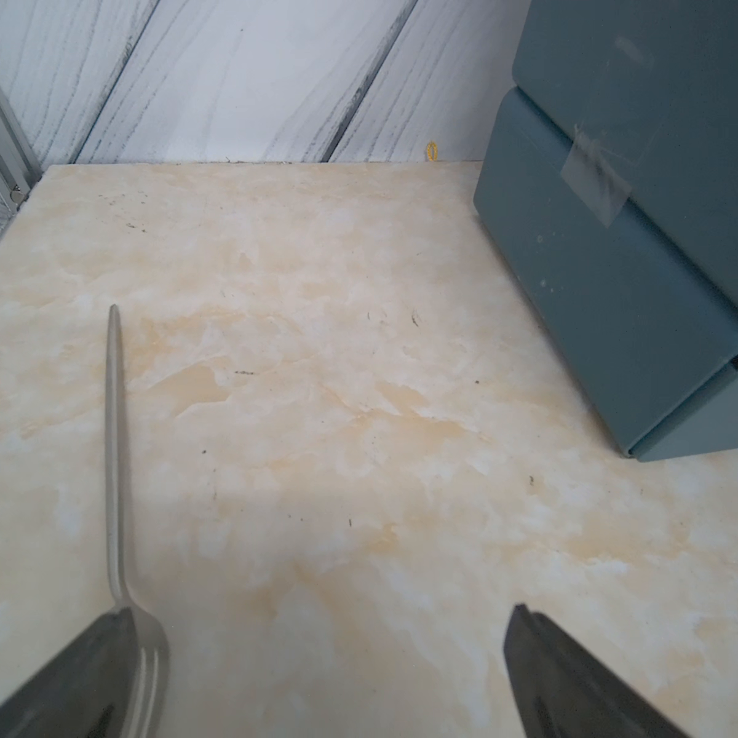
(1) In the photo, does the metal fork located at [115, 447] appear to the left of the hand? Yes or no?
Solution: yes
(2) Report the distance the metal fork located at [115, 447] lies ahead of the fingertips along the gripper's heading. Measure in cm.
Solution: about 9.8 cm
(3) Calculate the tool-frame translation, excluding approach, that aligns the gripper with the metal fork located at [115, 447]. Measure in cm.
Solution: left 9.0 cm, down 2.2 cm
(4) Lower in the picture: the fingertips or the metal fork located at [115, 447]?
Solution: the fingertips
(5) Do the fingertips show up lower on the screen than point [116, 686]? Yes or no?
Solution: no
